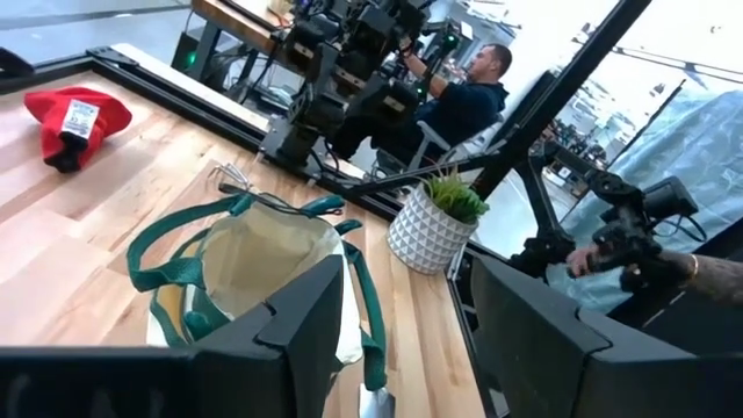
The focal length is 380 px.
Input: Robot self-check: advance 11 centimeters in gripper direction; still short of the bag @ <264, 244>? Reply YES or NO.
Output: YES
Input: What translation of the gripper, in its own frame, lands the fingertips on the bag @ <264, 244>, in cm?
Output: Left 12.4 centimeters; down 10.7 centimeters; forward 25.5 centimeters
